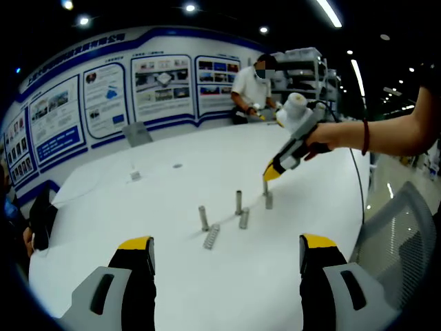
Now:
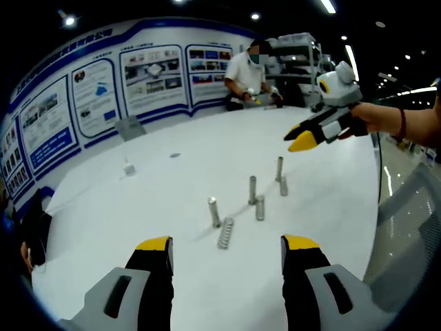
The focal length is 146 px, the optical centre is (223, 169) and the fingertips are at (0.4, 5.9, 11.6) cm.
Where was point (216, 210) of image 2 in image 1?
[205, 217]
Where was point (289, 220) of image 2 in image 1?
[269, 230]
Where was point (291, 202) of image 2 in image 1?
[274, 214]
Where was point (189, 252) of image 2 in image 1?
[180, 249]
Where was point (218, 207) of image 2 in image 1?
[207, 214]
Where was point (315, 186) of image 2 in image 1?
[299, 201]
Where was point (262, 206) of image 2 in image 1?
[246, 217]
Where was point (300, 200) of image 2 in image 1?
[283, 213]
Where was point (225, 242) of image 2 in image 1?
[210, 244]
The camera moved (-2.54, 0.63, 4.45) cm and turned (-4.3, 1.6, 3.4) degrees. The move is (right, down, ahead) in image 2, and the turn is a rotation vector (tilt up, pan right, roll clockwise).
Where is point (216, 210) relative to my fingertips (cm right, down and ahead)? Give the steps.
In image 1: (205, 217)
Lens distortion: too large to triangulate
Estimated depth ~ 21.1 cm
Right of the camera ~ -1.1 cm
Down from the camera ~ 6.2 cm
Offset = (right, down, depth) - fingertips = (-1.1, 6.2, 21.1) - (0.4, 5.9, 11.6) = (-1.5, 0.3, 9.5) cm
Between the fingers? no
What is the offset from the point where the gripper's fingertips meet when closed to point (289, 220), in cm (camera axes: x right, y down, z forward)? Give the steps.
In image 1: (269, 230)
Lens distortion: too large to triangulate
Estimated depth ~ 22.2 cm
Right of the camera ~ 11.1 cm
Down from the camera ~ 8.8 cm
Offset = (right, down, depth) - fingertips = (11.1, 8.8, 22.2) - (0.4, 5.9, 11.6) = (10.7, 2.9, 10.6) cm
Between the fingers? no
